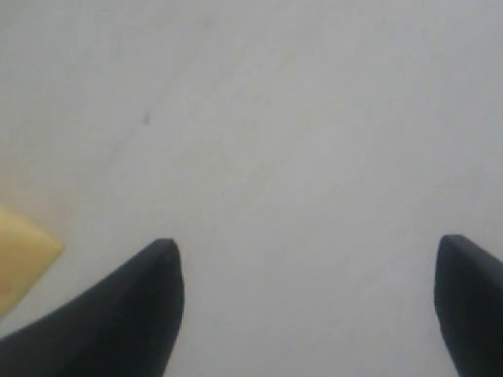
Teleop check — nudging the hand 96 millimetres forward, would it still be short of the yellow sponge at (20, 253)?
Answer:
No
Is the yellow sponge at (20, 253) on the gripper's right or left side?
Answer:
left
